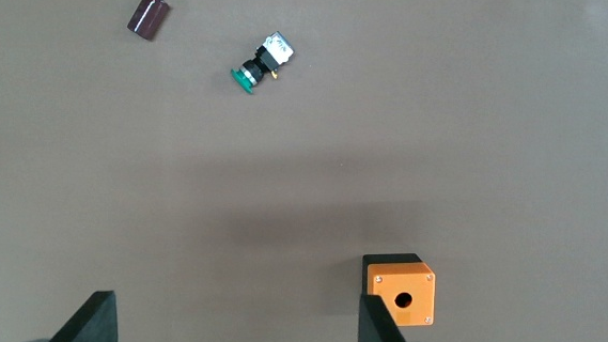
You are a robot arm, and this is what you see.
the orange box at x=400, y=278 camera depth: 51cm
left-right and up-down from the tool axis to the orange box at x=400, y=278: Right by 18cm, down by 14cm
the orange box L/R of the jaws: Right
